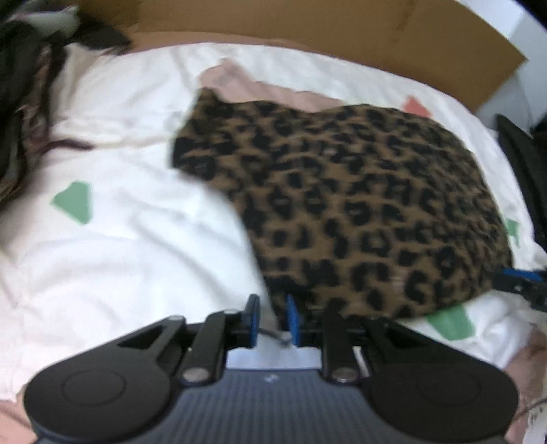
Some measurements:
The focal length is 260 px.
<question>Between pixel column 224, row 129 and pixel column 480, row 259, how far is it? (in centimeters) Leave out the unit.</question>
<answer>26.7</answer>
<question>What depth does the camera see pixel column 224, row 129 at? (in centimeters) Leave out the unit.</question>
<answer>20.6</answer>
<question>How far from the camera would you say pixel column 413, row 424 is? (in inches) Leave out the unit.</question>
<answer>1.6</answer>
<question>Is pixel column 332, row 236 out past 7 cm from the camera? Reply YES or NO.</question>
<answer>YES.</answer>
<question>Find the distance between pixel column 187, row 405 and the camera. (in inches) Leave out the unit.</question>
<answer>1.9</answer>
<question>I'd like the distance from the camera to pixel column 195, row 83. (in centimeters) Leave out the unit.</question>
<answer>24.3</answer>
